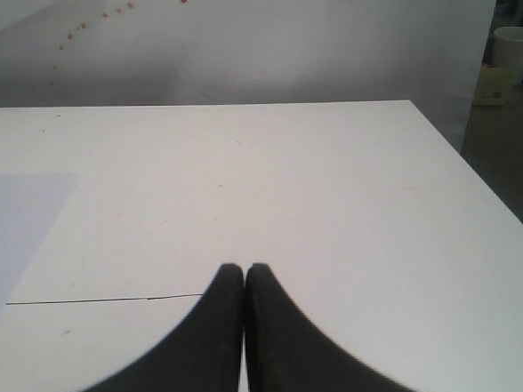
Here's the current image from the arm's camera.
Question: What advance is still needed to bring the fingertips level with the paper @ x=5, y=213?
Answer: 31cm

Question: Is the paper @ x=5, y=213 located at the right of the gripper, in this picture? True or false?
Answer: false

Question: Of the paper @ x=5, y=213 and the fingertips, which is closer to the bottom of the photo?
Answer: the fingertips

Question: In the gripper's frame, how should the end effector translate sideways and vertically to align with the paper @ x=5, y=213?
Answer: left by 23cm and down by 10cm

